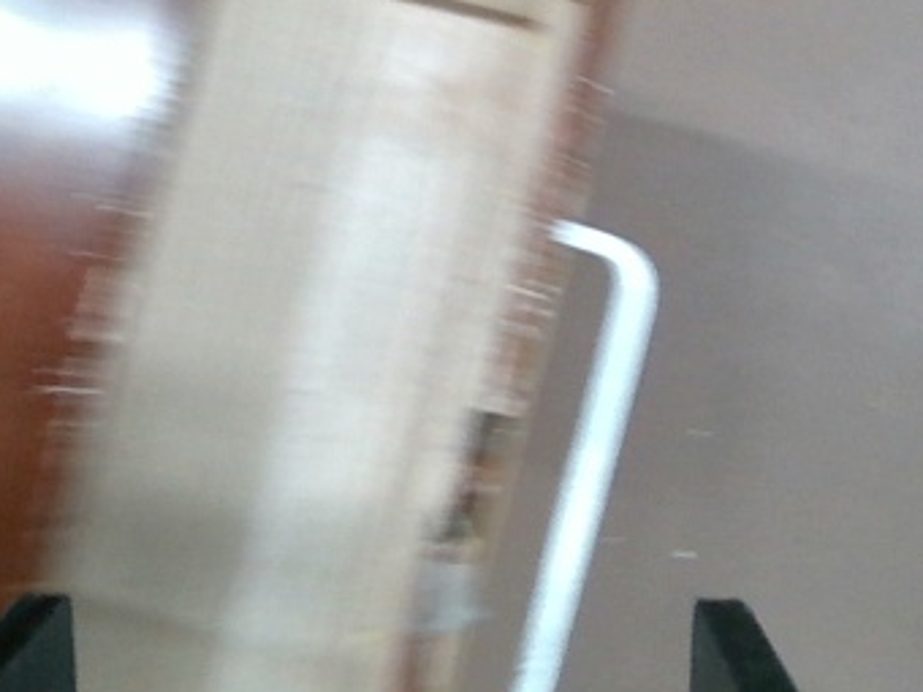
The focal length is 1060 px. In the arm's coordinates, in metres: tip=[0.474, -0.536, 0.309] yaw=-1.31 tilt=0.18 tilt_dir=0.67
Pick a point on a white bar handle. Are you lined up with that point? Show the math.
White bar handle: at (631, 313)
Where the gripper would land: (451, 507)
Offset right in the picture ~ 0.071 m
Offset up in the picture ~ 0.059 m
Picture right, in the arm's axes = (cos(yaw), sin(yaw)) = (cos(-1.31), sin(-1.31)) = (0.258, -0.966)
Picture up, in the arm's axes = (-sin(yaw), cos(yaw)) = (0.966, 0.258)
Move = offset right * picture right + offset up * picture up = 0.071 * (0.258, -0.966) + 0.059 * (0.966, 0.258) = (0.075, -0.053) m
Goal = tip + move = (0.474, -0.536) + (0.075, -0.053) = (0.549, -0.589) m
Distance to move = sqrt(0.075**2 + (-0.053)**2) = 0.092 m
Lined up (within 0.02 m)? 0.092 >= 0.02, so no
